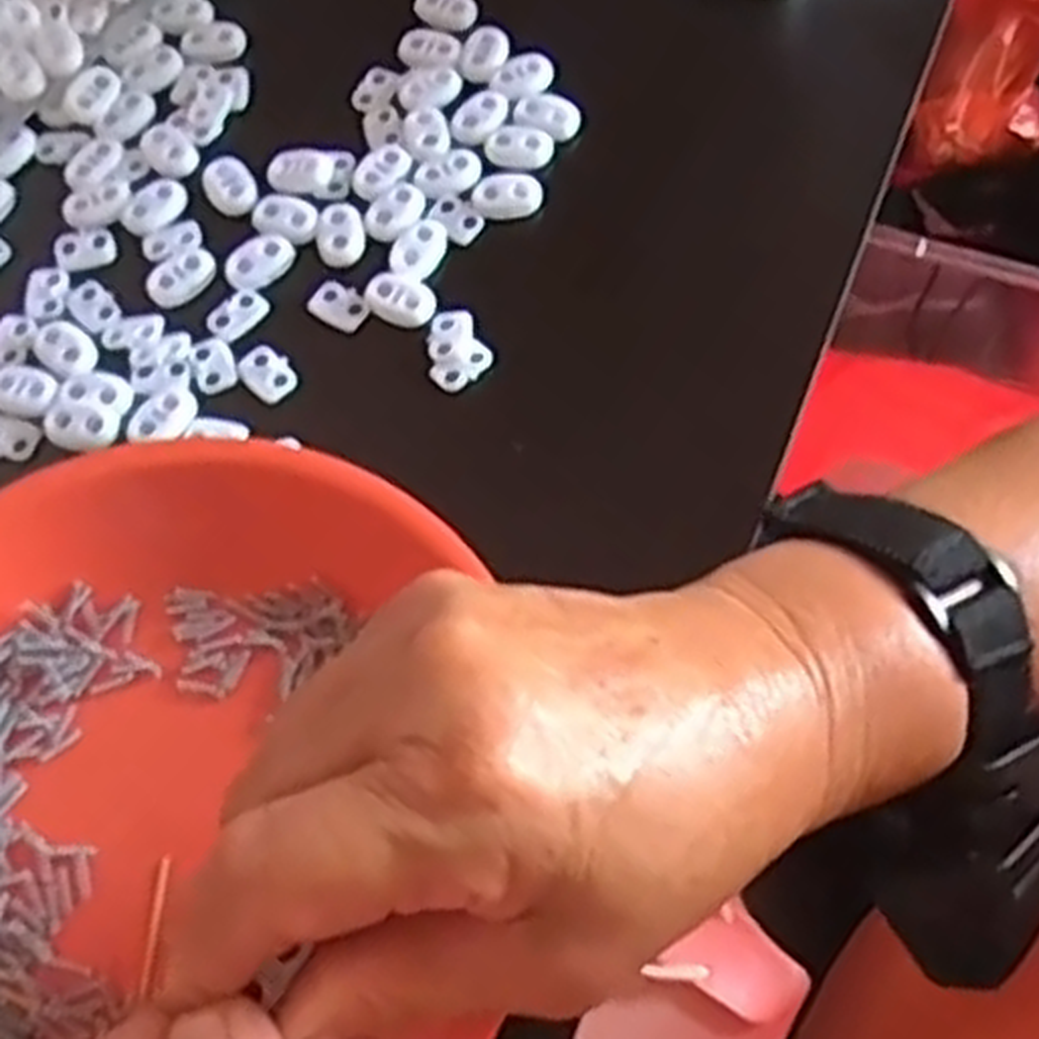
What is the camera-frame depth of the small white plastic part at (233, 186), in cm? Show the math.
Edge pixels: (230, 156), (230, 217)
True size across the view ≈ 2.0 cm
Apparent size = 217 - 156 = 61 px
Focal length ≈ 1240 px
Depth = focal length × true size / apparent size = 1240 × 2.0 / 61 = 40.7 cm
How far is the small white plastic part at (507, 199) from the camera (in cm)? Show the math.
Edge pixels: (470, 196), (543, 196)
True size across the view ≈ 2.4 cm
Apparent size = 543 - 470 = 73 px
Depth = focal length × true size / apparent size = 1240 × 2.4 / 73 = 40.8 cm
